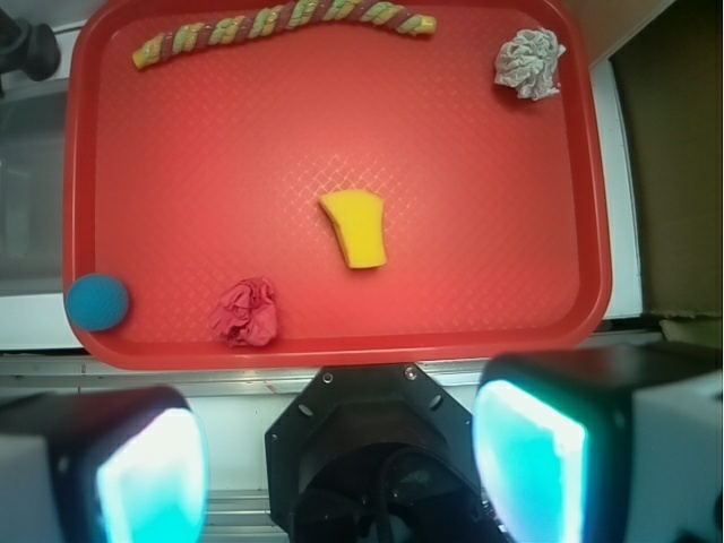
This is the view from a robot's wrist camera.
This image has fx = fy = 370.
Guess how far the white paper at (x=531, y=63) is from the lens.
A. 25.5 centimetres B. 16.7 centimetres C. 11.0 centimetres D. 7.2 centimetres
A

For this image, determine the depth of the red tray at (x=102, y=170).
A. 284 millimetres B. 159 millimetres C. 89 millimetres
A

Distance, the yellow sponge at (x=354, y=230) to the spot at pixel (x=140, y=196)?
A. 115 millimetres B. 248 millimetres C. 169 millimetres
C

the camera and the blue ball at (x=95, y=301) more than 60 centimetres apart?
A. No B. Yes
A

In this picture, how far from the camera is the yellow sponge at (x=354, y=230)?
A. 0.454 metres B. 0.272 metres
B

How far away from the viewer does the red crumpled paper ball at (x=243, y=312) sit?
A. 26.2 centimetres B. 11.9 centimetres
A

